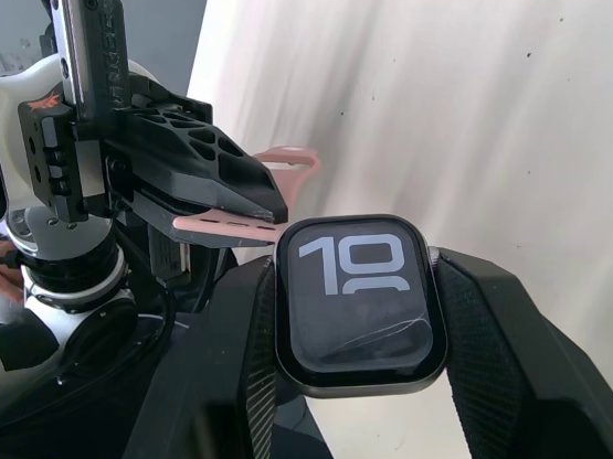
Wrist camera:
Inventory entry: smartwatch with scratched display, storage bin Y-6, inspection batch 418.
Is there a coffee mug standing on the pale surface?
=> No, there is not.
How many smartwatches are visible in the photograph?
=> There is one smartwatch visible.
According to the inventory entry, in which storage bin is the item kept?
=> The item is kept in storage bin Y-6.
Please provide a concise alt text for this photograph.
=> A robotic gripper holds a smartwatch with pale pink strap pieces above a light, speckled surface.
Distance, pixel (425, 379) to the point seen at (228, 225)?
=> about 70 millimeters
What is the depth value of the point seen at (228, 225)?
=> about 126 millimeters
